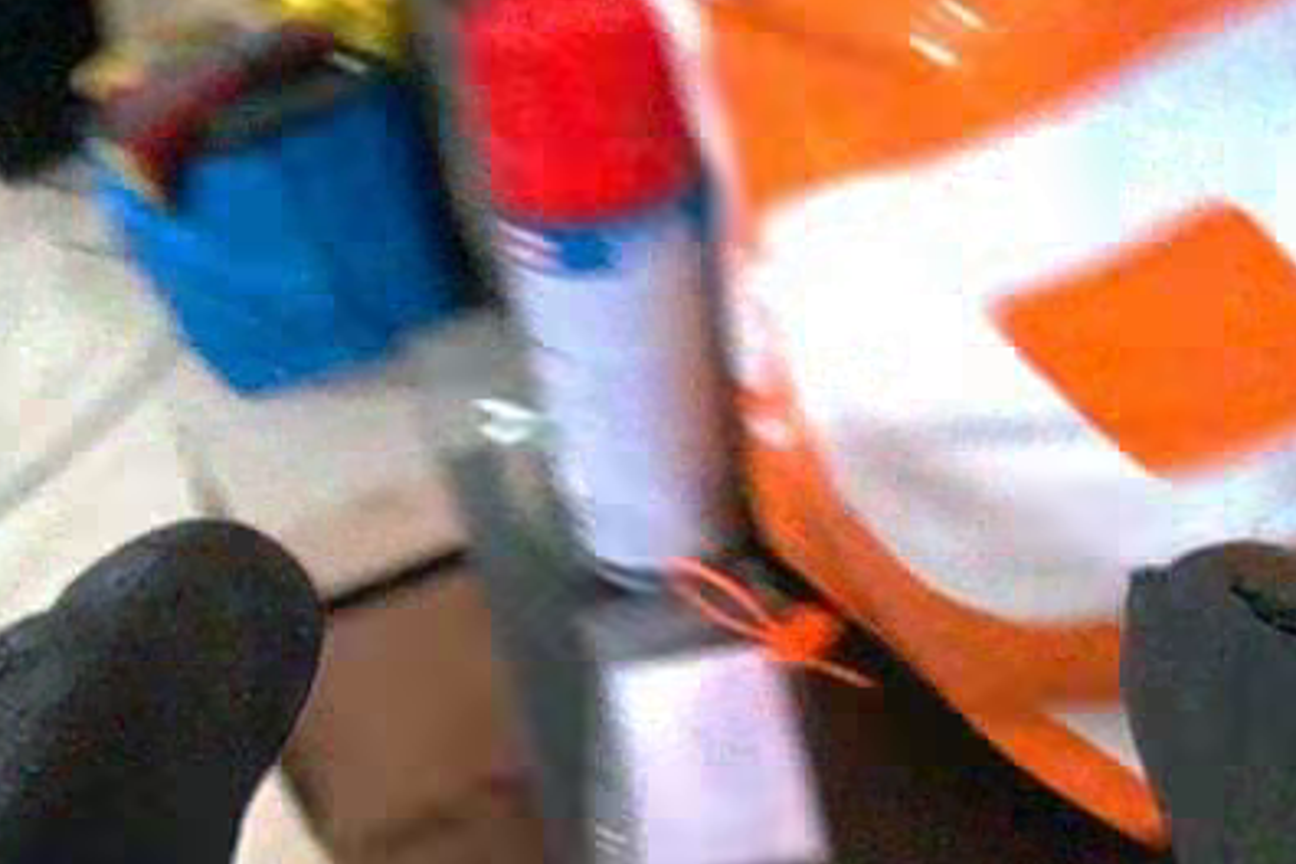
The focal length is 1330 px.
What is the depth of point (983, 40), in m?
0.239
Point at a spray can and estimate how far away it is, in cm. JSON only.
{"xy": [590, 162], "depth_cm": 33.9}
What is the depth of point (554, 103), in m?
0.331
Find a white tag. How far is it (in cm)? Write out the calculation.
Location: (715, 800)
Edge pixels: (615, 777), (803, 755)
Apparent size = sqrt((803 - 615)^2 + (777 - 755)^2) = 189 px
Physical size: about 5.6 cm
Distance from the camera = focal length * physical size / apparent size = 1330 * 5.6 / 189 = 39.4 cm
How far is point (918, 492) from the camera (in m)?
0.305
